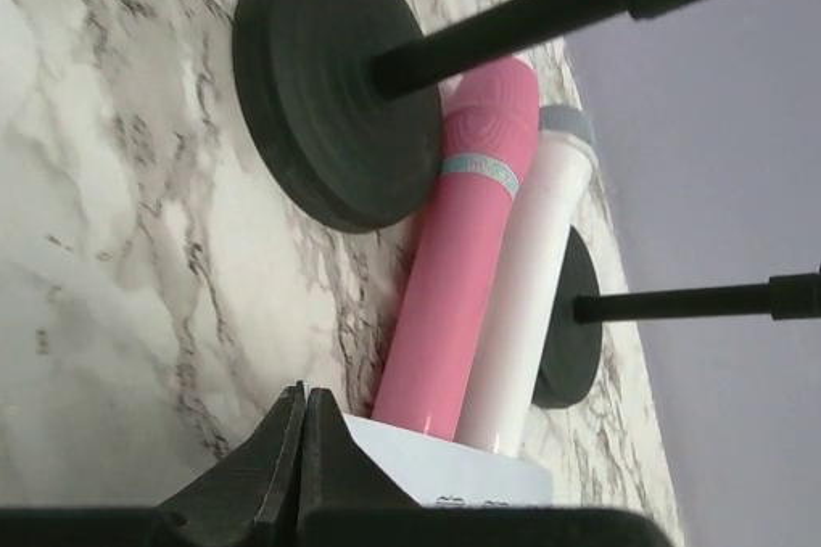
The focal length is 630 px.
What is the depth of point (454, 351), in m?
0.244
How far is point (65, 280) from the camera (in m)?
0.161
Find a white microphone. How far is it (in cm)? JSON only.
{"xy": [501, 385], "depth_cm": 28.0}
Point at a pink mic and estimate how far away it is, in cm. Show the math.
Position in the image: (495, 108)
Endpoints: (422, 234), (498, 253)
Size in pixels = sqrt((498 - 422)^2 + (253 - 234)^2) = 78 px
Physical size ≈ 3.3 cm
Depth = focal length * physical size / size in pixels = 630 * 3.3 / 78 = 26.7 cm
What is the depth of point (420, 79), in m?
0.225
